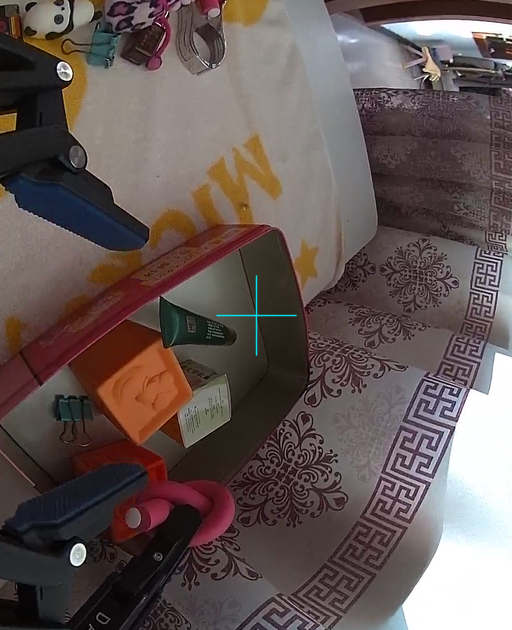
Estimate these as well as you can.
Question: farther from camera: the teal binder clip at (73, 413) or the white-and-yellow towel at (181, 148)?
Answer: the white-and-yellow towel

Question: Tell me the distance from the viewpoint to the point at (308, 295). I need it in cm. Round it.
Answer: 41 cm

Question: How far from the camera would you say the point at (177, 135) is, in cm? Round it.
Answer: 23 cm

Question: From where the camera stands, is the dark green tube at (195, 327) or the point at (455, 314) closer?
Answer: the dark green tube at (195, 327)

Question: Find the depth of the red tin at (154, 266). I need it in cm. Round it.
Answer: 22 cm

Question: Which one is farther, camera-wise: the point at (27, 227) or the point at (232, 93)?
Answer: the point at (232, 93)

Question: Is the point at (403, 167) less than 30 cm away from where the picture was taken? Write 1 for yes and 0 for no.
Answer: 0

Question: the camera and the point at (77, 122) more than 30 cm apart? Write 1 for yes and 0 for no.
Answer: 0

